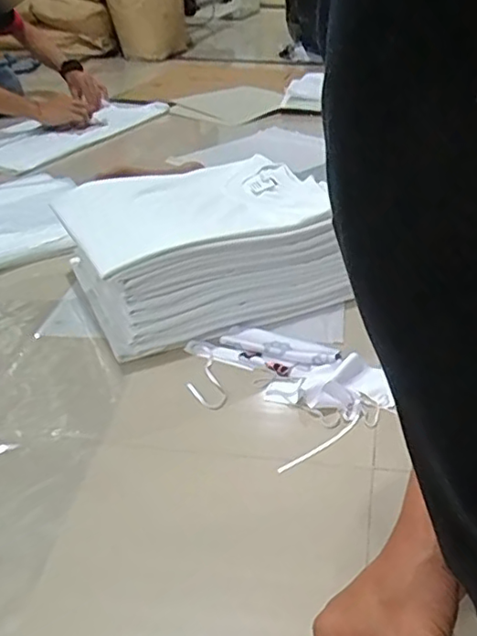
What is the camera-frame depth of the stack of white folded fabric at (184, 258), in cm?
85.6
